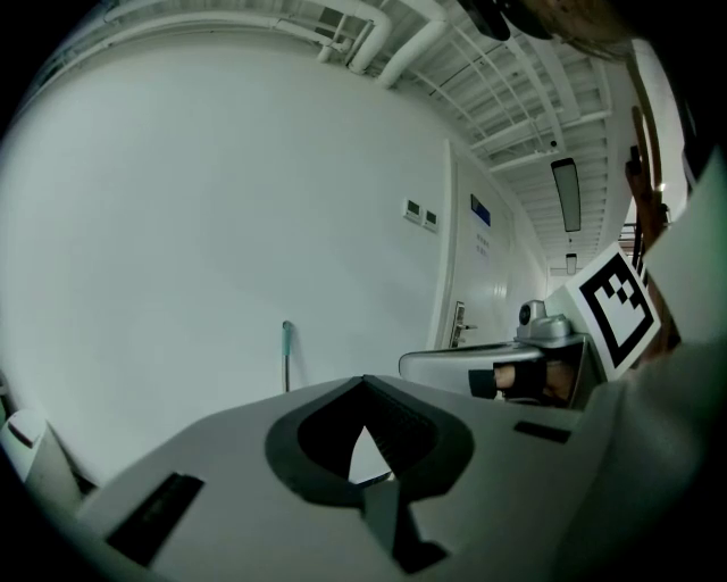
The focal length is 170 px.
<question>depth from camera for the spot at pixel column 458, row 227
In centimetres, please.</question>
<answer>It's roughly 89.1 cm from the lens.</answer>
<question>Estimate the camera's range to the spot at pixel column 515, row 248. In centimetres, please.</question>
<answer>Around 143.8 cm.</answer>
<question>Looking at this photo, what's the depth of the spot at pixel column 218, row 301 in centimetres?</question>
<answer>It's about 39.5 cm away.</answer>
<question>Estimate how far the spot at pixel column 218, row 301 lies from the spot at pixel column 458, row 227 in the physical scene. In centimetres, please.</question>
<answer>About 114.5 cm apart.</answer>
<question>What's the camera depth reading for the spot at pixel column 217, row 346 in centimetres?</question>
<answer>Depth: 39.2 cm.</answer>
